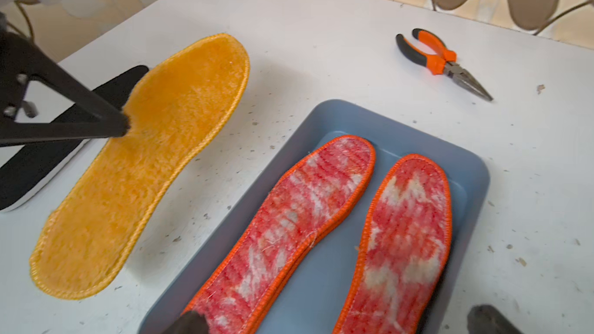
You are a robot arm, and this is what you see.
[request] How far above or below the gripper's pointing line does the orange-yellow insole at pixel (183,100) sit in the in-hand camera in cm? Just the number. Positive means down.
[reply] -1.6
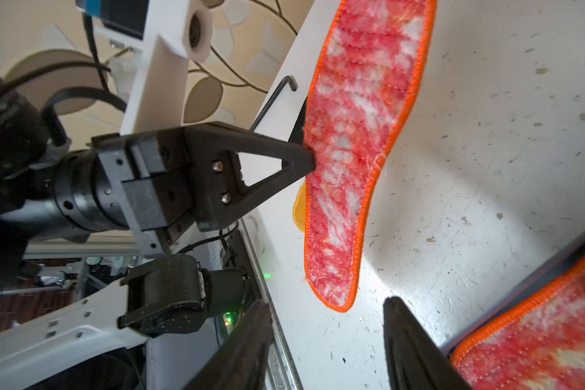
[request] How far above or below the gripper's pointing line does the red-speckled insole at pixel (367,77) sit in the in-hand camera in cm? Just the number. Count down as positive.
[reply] -8.3
